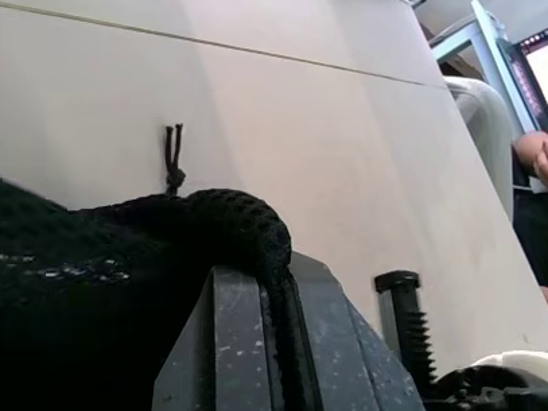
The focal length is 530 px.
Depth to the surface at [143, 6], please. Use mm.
About 240 mm
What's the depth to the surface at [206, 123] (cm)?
About 24.4 cm
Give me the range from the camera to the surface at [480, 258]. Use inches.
About 19.1 in
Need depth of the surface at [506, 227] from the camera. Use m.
About 0.606 m
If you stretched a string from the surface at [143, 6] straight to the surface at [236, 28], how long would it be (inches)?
About 2.8 in
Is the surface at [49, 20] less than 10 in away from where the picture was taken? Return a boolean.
True
